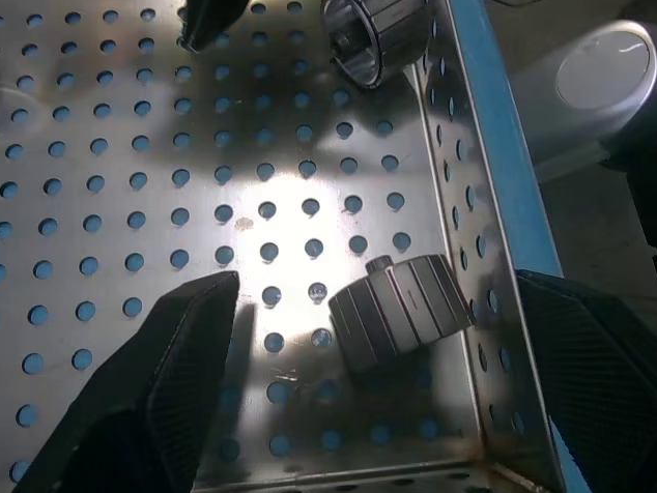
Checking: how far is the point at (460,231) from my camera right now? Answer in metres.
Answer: 0.120 metres
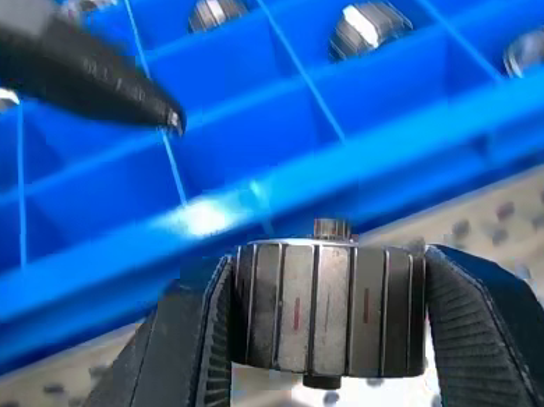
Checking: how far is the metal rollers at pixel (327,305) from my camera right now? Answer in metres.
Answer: 0.093 metres
